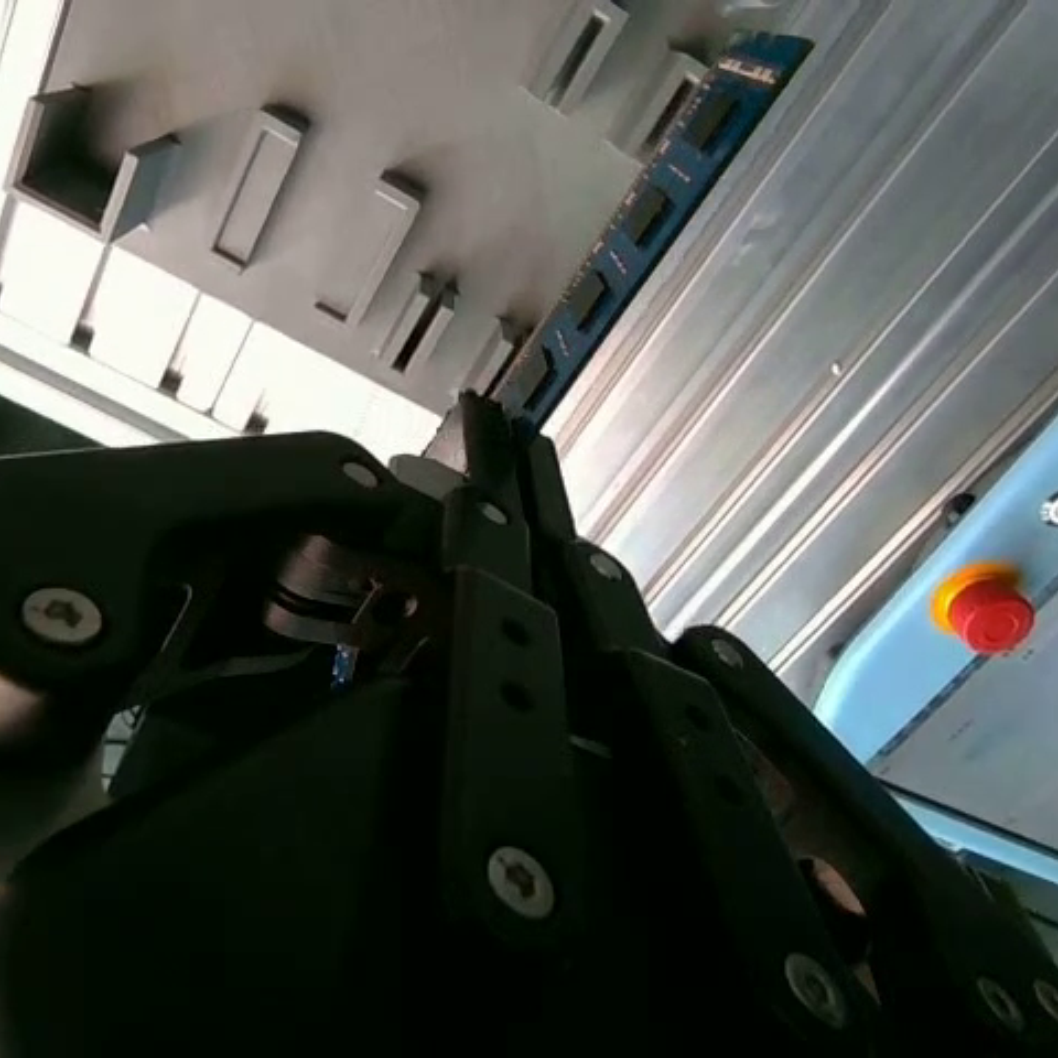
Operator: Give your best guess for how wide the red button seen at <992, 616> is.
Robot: A gripper closing on the red button seen at <992, 616> needs an opening of about 3.0cm.
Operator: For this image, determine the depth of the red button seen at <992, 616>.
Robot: The estimated depth of the red button seen at <992, 616> from the camera is 34.5cm.
